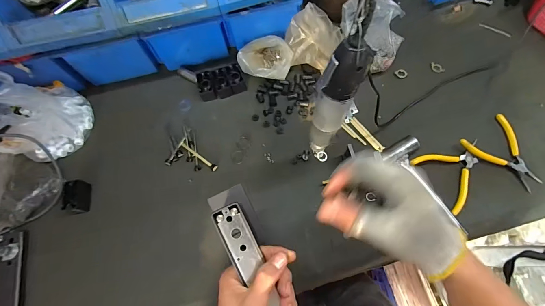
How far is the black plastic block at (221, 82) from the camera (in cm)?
58.4
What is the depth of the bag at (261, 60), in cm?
58.8
